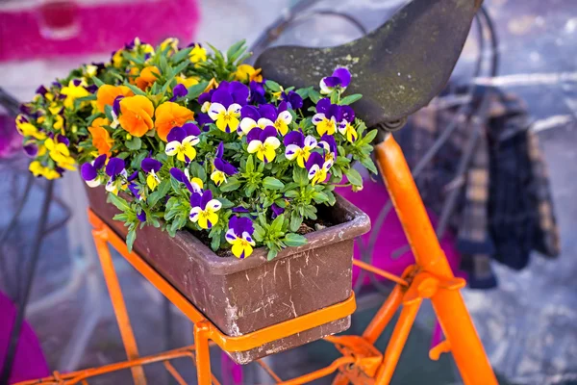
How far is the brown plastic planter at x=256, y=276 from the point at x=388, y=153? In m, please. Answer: 0.341 m.
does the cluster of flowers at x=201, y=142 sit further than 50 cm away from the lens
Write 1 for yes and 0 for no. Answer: 1
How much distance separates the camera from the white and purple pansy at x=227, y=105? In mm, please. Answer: 1154 mm.
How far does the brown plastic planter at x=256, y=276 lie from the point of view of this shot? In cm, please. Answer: 110.8 cm.
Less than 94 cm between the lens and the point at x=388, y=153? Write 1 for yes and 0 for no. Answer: 0
